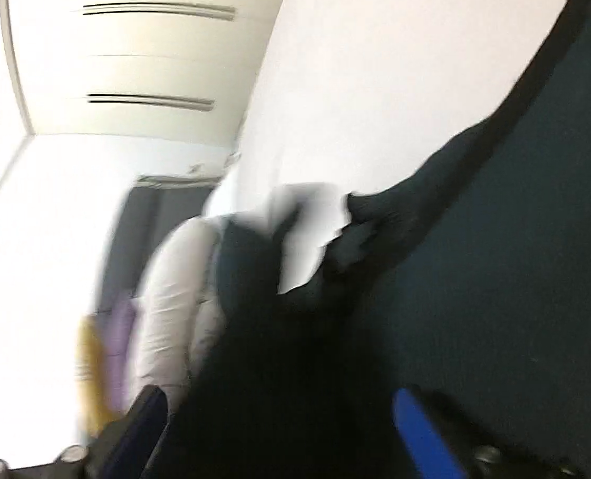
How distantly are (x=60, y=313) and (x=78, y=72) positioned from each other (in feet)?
5.714

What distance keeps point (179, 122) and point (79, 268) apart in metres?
1.361

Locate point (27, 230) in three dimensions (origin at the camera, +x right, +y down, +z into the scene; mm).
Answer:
(-1792, -161, 1640)

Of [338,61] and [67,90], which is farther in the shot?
[67,90]

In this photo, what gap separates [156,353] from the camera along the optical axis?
2.548ft

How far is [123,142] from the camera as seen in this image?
2.337 metres

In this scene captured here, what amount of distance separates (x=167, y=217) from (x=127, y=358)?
1146 millimetres

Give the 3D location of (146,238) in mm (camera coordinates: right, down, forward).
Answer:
(-860, -32, 1753)

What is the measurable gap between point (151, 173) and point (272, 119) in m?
1.866

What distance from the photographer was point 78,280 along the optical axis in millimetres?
1635

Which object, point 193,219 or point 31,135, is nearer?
point 193,219

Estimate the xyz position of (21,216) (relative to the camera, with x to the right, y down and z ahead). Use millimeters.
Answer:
(-1884, -268, 1667)

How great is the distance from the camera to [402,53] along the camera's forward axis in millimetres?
208

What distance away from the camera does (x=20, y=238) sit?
5.209ft

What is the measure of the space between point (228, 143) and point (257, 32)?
102.8 cm

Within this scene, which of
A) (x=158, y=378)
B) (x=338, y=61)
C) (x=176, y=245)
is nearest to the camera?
(x=338, y=61)

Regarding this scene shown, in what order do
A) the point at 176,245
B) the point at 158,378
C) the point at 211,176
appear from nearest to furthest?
the point at 158,378, the point at 176,245, the point at 211,176

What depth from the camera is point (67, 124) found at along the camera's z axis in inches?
83.21

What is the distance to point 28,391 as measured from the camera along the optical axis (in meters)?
1.166

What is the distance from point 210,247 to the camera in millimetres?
1069

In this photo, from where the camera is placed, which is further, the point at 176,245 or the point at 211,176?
the point at 211,176

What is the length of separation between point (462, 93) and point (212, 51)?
2233 mm

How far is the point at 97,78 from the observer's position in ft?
6.126
